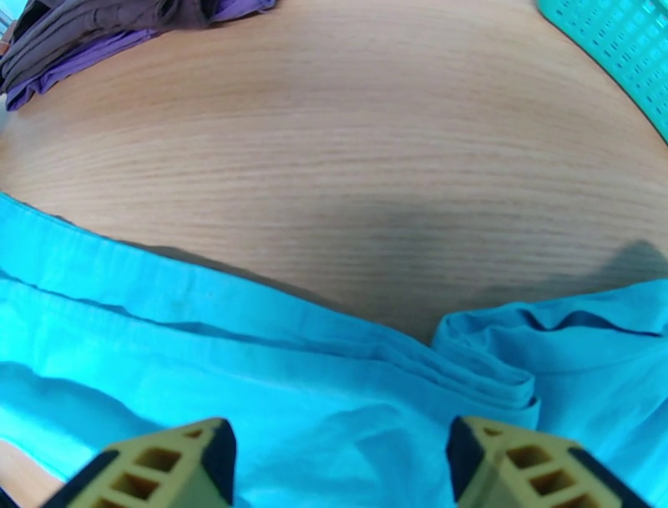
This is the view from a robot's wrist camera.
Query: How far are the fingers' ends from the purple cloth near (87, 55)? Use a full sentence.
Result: The gap between the jaw tips and the purple cloth is about 12.0 inches.
